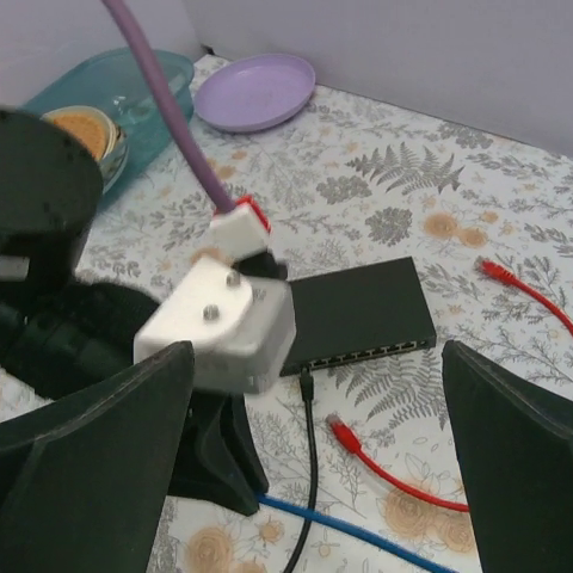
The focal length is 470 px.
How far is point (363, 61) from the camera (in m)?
0.71
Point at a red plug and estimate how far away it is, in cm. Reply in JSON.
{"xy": [343, 435], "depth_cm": 42.0}
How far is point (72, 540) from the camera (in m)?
0.08
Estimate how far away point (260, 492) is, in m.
0.29
